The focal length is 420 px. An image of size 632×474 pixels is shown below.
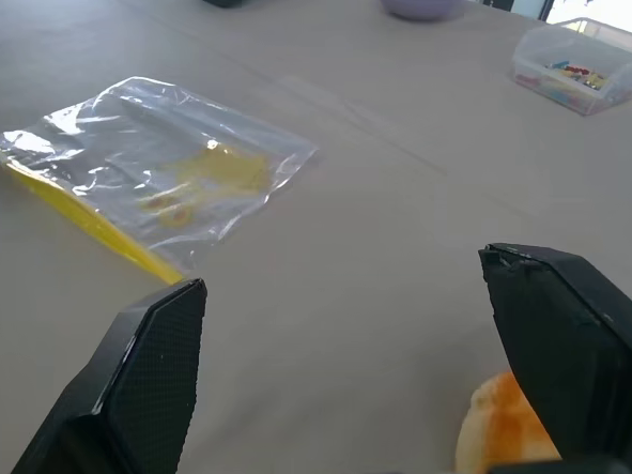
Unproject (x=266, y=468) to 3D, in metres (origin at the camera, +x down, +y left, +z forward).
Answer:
(0.084, 0.018, 0.152)

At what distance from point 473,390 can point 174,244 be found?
162 millimetres

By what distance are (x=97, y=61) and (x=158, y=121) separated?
0.424 ft

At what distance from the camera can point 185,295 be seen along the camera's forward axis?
9.1 cm

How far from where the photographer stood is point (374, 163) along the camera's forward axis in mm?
304

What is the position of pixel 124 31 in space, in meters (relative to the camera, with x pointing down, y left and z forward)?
(-0.214, 0.199, 0.431)

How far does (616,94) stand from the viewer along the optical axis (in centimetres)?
38.7

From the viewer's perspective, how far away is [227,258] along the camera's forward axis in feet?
0.74

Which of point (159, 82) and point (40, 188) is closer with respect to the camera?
point (40, 188)

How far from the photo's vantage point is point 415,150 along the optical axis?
0.32m

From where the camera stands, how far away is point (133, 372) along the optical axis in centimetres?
6.5

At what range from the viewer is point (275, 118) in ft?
1.08

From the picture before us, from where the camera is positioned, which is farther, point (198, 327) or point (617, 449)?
point (198, 327)

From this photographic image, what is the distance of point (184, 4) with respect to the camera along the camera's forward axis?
0.50 metres

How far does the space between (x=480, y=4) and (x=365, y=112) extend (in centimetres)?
36.4

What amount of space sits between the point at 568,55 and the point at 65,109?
46.6 cm

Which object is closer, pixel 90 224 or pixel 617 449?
pixel 617 449

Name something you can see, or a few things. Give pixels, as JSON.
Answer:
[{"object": "bun", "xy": [502, 427]}]
